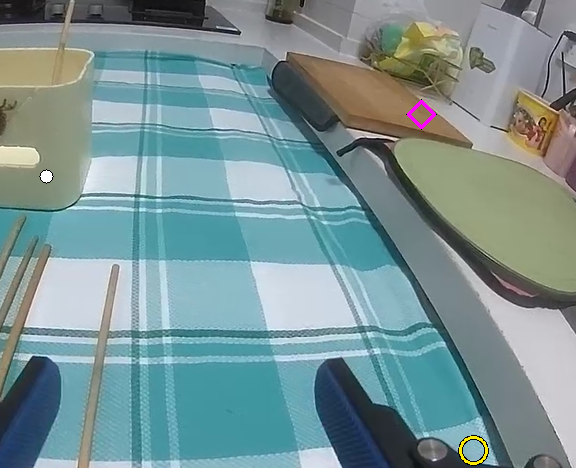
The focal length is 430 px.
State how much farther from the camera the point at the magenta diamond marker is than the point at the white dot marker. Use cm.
30.0
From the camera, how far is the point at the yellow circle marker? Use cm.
26.7
